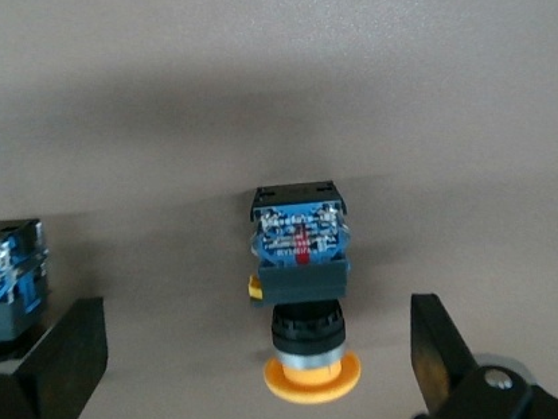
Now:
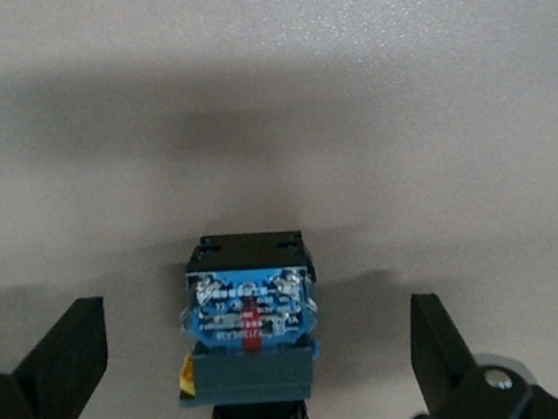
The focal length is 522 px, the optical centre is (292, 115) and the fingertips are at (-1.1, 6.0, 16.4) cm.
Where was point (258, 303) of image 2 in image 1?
[306, 228]
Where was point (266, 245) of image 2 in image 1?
[309, 190]
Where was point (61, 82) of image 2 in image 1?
[148, 75]
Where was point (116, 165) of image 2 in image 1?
[192, 133]
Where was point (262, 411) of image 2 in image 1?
[311, 308]
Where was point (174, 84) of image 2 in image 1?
[233, 72]
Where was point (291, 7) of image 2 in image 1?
[319, 11]
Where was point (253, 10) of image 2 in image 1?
[291, 14]
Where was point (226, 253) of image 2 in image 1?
[279, 196]
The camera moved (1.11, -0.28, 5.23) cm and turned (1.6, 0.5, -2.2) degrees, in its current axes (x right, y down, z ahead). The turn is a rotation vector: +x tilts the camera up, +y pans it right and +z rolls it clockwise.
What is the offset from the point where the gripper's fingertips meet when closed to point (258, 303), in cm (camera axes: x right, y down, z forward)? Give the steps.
Same point in image 1: (306, 228)
Lens distortion: small
Corrected for the turn = (306, 228) rotated by (-1.6, -0.5, 2.2) degrees = (297, 244)
Parallax in y = 244 - 303 = -59 px
Pixels from centre = 244 - 115 = 129 px
Depth = (focal length * move down - pixels from centre * move ahead) / parallax = (522 * (-0.28) - 129 * 5.23) / (-59) = (-146.16 - 674.67) / (-59) = -820.83 / (-59) = 13.9 cm
Right of the camera = (x - centre x) * depth / focal length = (258 - 292) * 13.9 / 522 = -0.9 cm
Down from the camera = (y - centre y) * depth / focal length = (303 - 115) * 13.9 / 522 = 5.0 cm
From the fingertips = (right, down, depth) - fingertips = (-0.9, 5.0, 13.9) - (-1.1, 6.0, 16.4) = (0.2, -1.0, -2.5) cm
Between the fingers? maybe
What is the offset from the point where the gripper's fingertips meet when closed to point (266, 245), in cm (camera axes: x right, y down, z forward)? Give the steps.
Same point in image 1: (309, 190)
Lens distortion: small
Corrected for the turn = (309, 190) rotated by (-1.6, -0.5, 2.2) degrees = (301, 205)
Parallax in y = 205 - 245 = -40 px
Pixels from centre = 205 - 115 = 90 px
Depth = (focal length * move down - pixels from centre * move ahead) / parallax = (522 * (-0.28) - 90 * 5.23) / (-40) = (-146.16 - 470.7) / (-40) = -616.86 / (-40) = 15.4 cm
Right of the camera = (x - centre x) * depth / focal length = (266 - 292) * 15.4 / 522 = -0.8 cm
Down from the camera = (y - centre y) * depth / focal length = (245 - 115) * 15.4 / 522 = 3.8 cm
From the fingertips = (right, down, depth) - fingertips = (-0.8, 3.8, 15.4) - (-1.1, 6.0, 16.4) = (0.3, -2.2, -1.0) cm
Between the fingers? no
